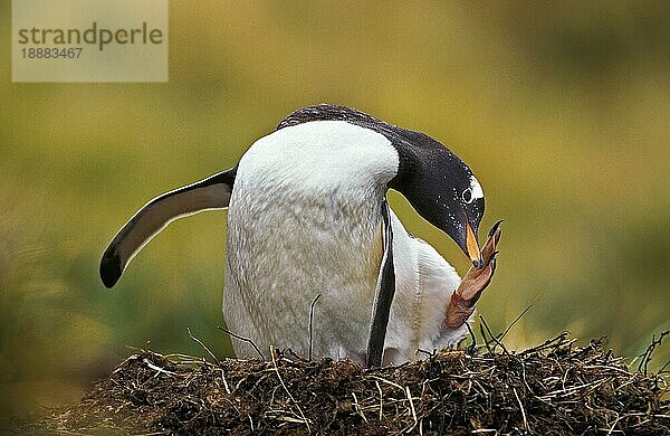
What is the distance between the surface at x=611, y=199 and the surface at x=361, y=271, measured point to point? No need to be exact. -> About 0.5 metres
Which is closer to the camera if you compare the surface at x=243, y=37 and the gentoo penguin? -> The gentoo penguin
Depth estimate for the surface at x=611, y=199, please. No need to be exact. -> About 1.8 metres
